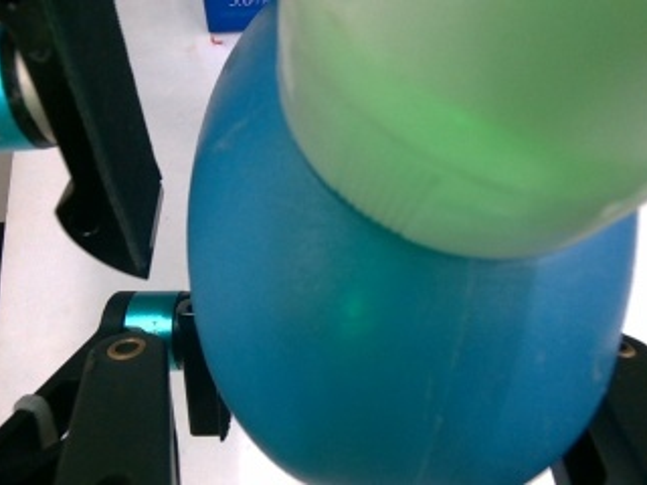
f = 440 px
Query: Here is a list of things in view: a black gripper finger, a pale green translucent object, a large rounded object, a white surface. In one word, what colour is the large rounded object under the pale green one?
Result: Blue
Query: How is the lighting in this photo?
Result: The scene is brightly lit, with the pale surface looking washed out in places.
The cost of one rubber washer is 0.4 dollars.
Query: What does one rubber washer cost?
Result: 0.4 dollars
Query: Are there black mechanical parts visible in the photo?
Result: Yes, there are black mechanical parts near the edges of the photo.
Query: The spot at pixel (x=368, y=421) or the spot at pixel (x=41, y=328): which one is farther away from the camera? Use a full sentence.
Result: Between the spot at pixel (x=368, y=421) and the spot at pixel (x=41, y=328), the greater distance from the camera belongs to the spot at pixel (x=41, y=328).
